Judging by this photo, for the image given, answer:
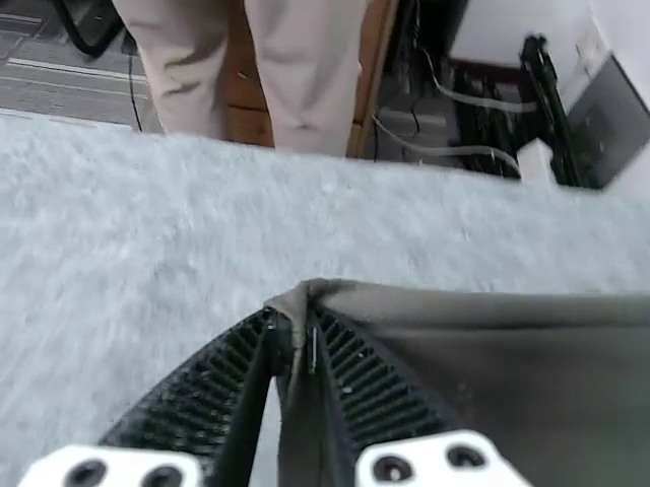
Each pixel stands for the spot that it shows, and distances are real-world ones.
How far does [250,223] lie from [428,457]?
0.22m

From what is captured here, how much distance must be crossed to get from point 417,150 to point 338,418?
1.13 m

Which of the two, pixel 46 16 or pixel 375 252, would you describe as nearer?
pixel 375 252

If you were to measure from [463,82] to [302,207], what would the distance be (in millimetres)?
1099

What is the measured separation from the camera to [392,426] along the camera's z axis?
84mm

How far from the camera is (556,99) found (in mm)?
981

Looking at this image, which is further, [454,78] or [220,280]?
[454,78]

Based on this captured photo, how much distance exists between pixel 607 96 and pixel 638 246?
2.402 ft

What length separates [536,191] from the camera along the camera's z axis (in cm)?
29.7

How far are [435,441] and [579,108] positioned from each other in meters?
1.06

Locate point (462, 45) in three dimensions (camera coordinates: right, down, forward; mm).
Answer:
(367, -478, 1145)

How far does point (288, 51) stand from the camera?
0.58 m

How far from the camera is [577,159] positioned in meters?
0.95

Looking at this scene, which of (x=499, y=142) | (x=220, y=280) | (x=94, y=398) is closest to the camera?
(x=94, y=398)

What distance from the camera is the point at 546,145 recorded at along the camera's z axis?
0.97 m

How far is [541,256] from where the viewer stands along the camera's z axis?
27.0 cm

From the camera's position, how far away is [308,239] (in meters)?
0.27

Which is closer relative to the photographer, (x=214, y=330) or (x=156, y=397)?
(x=156, y=397)

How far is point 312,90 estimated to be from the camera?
622mm

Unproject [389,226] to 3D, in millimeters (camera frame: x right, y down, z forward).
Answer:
(46, -7, 279)

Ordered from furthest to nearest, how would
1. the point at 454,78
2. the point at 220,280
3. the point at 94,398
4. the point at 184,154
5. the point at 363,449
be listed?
the point at 454,78 → the point at 184,154 → the point at 220,280 → the point at 94,398 → the point at 363,449

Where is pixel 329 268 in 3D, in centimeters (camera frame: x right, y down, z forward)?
(0.9, 1.7, 26.2)

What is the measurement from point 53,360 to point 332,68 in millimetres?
492
